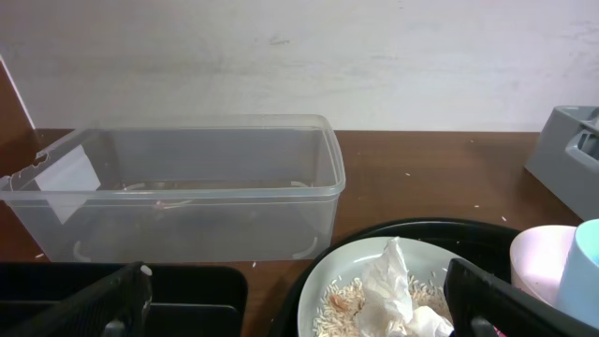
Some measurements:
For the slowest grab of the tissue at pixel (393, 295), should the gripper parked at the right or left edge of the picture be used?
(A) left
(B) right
(A) left
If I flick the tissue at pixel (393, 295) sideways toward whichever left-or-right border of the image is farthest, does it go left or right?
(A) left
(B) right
(A) left
